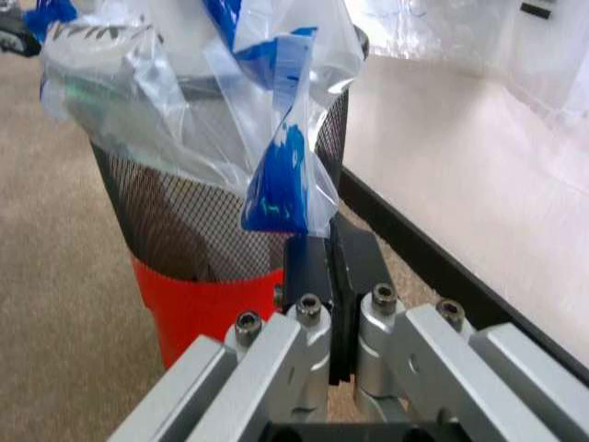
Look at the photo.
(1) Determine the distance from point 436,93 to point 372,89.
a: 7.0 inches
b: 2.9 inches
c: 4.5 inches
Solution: c
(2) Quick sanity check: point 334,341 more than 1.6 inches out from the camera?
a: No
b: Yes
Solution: b
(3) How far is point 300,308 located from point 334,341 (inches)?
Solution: 0.7 inches
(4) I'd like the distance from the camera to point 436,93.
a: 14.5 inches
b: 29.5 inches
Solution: a
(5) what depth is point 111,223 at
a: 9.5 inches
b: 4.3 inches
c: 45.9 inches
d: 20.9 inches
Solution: d
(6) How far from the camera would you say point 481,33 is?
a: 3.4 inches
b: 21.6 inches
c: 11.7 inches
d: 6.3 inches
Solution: c
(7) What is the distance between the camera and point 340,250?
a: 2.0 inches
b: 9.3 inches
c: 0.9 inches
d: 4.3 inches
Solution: d
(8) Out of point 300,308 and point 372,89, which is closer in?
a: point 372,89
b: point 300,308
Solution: b
